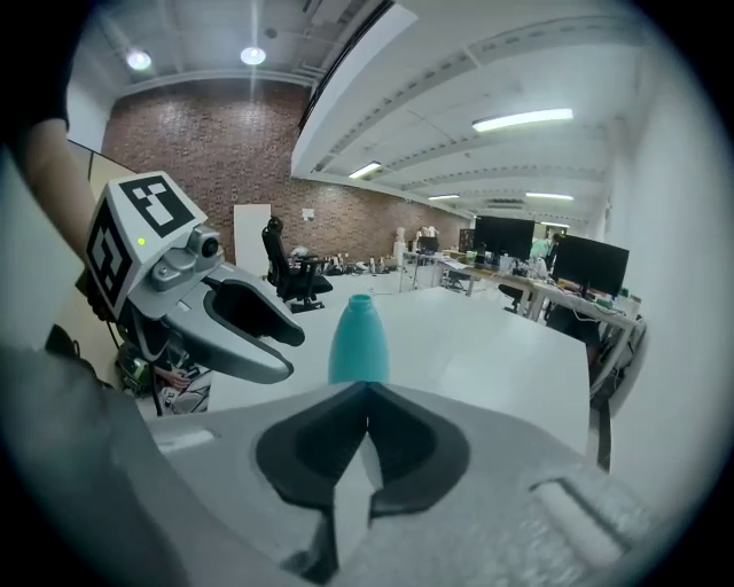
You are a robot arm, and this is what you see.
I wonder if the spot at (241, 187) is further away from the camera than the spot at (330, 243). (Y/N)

N

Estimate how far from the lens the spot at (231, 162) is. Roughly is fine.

2.7 metres

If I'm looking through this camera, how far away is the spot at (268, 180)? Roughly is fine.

3.3 metres

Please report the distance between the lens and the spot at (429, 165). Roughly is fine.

3.5 metres

